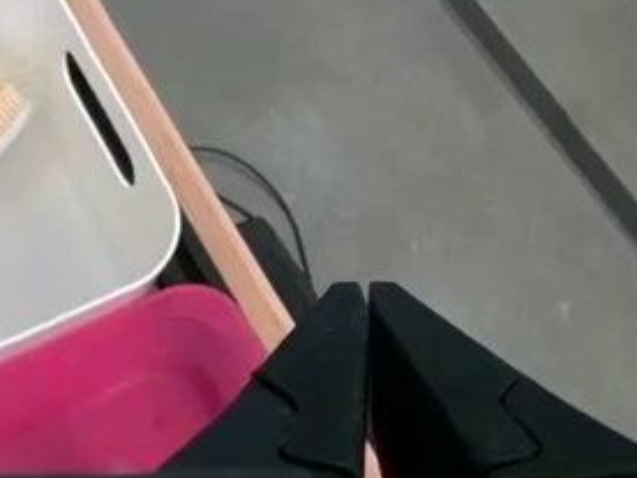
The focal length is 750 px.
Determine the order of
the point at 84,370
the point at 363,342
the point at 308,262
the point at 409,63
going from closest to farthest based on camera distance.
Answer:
the point at 363,342, the point at 84,370, the point at 308,262, the point at 409,63

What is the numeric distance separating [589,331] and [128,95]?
1247 mm

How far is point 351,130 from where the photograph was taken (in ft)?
4.757

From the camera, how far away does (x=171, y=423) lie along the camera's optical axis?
0.278m

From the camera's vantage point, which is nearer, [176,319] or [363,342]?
[363,342]

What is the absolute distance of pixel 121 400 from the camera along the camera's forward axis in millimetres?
277

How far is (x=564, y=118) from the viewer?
1.626 m

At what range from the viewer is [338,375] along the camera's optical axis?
7.7 cm

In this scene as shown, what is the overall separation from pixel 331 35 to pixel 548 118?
0.500 m

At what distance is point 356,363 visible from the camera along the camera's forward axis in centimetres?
8.0

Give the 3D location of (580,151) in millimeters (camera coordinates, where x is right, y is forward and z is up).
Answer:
(556, 1598, 187)

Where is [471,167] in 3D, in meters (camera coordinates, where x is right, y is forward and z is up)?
(0.304, 1.493, 0.143)

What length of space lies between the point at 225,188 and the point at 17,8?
1.055 m

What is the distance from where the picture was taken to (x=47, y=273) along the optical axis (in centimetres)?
28.9

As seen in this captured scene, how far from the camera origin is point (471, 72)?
1608 mm

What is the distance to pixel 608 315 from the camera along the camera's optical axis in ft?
4.710

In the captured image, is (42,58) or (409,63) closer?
(42,58)

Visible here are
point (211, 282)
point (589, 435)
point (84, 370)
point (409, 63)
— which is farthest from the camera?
point (409, 63)

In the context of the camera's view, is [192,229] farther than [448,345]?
Yes

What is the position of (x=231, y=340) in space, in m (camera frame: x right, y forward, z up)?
(-0.029, 0.251, -0.033)

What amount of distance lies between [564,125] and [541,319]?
1.548 feet

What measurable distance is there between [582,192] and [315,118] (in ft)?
1.897
